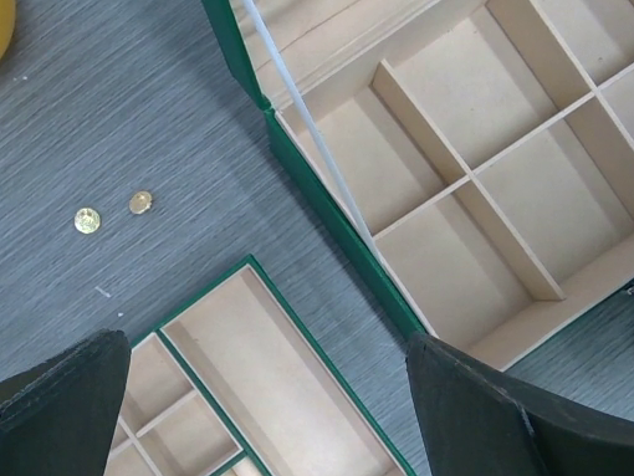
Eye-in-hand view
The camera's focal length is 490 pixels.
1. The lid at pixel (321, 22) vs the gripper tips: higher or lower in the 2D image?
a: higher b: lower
a: higher
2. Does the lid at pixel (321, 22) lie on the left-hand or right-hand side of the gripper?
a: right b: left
a: right
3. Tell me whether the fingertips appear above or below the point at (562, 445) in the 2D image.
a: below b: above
b: above
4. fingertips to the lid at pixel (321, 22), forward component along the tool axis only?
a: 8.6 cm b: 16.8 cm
b: 16.8 cm
